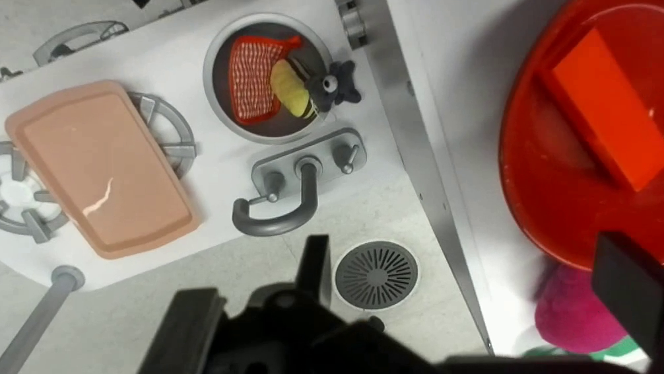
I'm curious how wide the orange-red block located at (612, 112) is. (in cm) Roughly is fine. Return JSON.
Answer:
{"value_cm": 3}
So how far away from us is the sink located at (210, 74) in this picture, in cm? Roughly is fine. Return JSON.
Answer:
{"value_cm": 59}
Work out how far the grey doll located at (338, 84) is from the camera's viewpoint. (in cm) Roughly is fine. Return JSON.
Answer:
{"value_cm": 60}
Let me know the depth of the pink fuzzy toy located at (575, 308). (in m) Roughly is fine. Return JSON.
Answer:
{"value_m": 0.28}
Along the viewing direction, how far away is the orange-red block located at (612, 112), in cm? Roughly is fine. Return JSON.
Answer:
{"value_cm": 24}
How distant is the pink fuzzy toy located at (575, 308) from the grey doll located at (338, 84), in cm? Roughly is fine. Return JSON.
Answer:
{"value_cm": 42}
